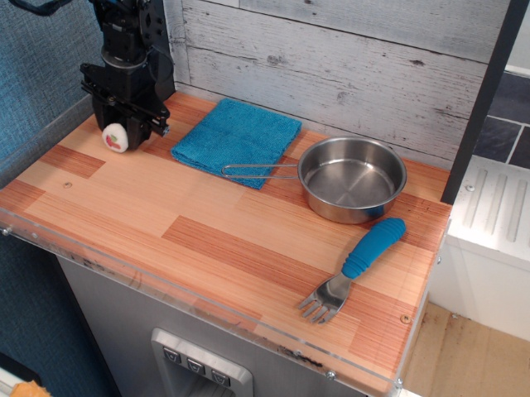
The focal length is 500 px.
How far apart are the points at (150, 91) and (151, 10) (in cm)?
9.9
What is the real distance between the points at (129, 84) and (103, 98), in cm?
5.2
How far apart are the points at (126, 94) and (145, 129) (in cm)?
4.3
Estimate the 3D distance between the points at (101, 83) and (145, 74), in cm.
4.6
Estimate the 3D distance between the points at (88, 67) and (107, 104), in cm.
4.0
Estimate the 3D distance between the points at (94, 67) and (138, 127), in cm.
7.5
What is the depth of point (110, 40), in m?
0.432
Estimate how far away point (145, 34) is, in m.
0.420
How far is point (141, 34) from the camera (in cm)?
41.9
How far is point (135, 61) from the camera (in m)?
0.446
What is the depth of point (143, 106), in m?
0.483
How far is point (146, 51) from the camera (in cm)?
44.2
